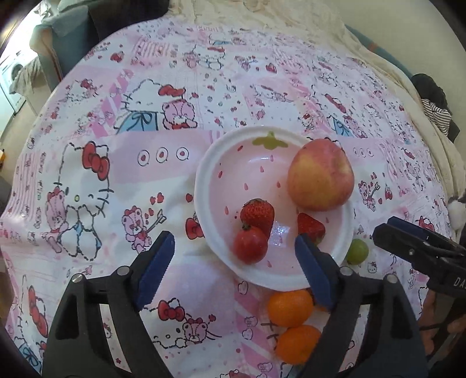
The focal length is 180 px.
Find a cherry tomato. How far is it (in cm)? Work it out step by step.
Position in the image: (250, 244)
Endpoints: (240, 260), (261, 229)
Apparent span = √((261 − 240)² + (260 − 229)²) = 37 px
Physical span ≈ 3.2 cm
Distance from the camera = focal length × physical span / apparent span = 180 × 3.2 / 37 = 15.6 cm
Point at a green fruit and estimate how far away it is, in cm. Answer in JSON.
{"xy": [356, 251], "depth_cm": 17.0}
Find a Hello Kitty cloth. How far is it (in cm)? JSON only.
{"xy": [116, 174], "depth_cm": 16.4}
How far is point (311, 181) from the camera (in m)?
0.17
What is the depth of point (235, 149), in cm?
21.1
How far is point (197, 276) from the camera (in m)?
0.14
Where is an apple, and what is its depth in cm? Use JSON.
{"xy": [320, 174], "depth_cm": 15.8}
